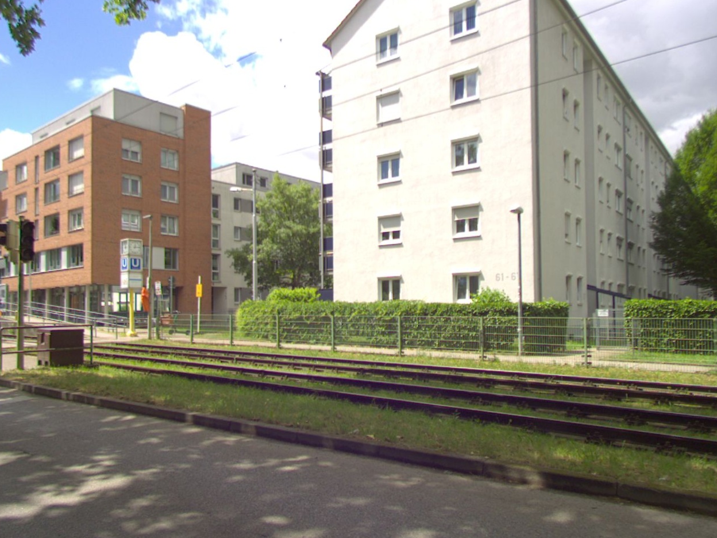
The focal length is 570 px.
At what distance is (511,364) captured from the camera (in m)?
13.4

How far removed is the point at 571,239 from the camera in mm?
26853

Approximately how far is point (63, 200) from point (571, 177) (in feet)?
126

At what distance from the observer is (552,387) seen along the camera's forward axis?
10.2 m

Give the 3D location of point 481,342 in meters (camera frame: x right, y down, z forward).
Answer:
(3.50, 2.05, 16.58)

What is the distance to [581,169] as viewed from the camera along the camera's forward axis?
28874 mm

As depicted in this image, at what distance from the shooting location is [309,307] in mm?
20646

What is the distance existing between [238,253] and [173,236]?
6095 mm

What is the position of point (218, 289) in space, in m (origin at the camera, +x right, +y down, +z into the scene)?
(-13.44, 1.96, 54.13)

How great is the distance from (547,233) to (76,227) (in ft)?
121

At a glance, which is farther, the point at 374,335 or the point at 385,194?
the point at 385,194

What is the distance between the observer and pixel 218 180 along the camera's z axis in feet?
191

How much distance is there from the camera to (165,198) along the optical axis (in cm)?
4834

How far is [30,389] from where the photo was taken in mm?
9116

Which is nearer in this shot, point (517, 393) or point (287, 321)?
point (517, 393)

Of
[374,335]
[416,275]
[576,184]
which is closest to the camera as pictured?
[374,335]

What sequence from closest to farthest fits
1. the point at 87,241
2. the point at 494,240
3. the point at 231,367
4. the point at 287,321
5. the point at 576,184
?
1. the point at 231,367
2. the point at 287,321
3. the point at 494,240
4. the point at 576,184
5. the point at 87,241

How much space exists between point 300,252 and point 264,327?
24.9 meters

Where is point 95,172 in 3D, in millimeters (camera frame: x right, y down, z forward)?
(-20226, -7195, 43237)

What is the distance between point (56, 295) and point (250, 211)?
63.0ft

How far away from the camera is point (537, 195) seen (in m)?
23.0

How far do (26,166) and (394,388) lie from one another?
52847 mm

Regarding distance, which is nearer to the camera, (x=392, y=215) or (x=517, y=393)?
(x=517, y=393)
